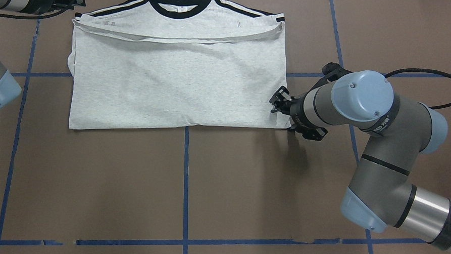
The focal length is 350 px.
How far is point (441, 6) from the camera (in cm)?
98.1
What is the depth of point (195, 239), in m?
0.761
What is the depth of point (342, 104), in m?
0.541
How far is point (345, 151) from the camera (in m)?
0.831
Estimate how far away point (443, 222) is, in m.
0.520
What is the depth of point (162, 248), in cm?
75.4
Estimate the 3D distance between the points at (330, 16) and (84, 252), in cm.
85.6
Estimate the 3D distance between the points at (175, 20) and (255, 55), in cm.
23.6
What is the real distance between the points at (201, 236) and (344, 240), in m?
0.308
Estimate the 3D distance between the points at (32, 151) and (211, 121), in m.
0.425
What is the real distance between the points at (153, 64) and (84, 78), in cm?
17.4
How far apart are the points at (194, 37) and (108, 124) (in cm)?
31.5
